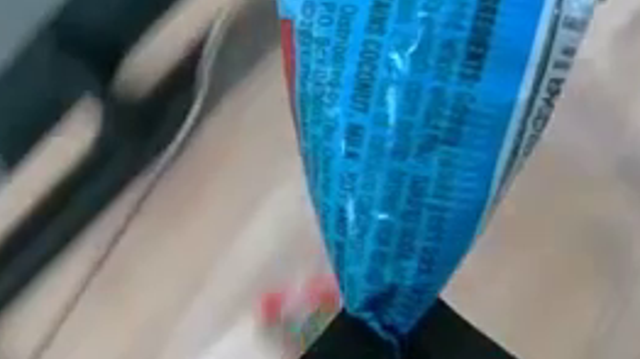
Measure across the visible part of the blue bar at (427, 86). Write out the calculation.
Real size ≈ 3.1 cm
Opposite edges: (292, 106), (570, 66)
Size in pixels = √((570 − 292)² + (106 − 66)²) = 281 px
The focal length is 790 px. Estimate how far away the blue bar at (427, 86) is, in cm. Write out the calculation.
Depth = focal length × real size / size in pixels = 790 × 3.1 / 281 = 8.7 cm
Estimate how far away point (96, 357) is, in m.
0.363
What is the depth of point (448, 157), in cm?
8.6
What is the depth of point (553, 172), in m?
0.315
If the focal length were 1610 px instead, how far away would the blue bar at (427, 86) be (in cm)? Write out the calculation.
Depth = focal length × real size / size in pixels = 1610 × 3.1 / 281 = 17.8 cm
